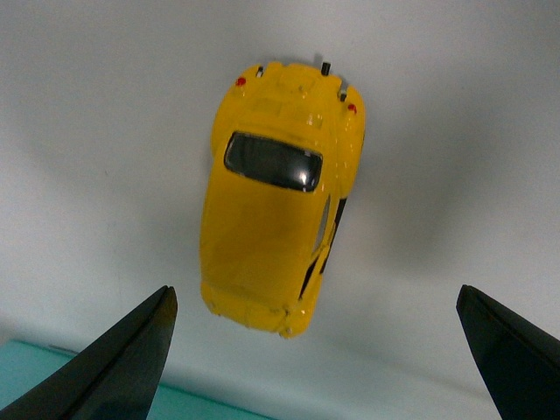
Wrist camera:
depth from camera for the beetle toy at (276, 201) 0.088 m.
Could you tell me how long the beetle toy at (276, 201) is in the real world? I'd say 0.086 m.
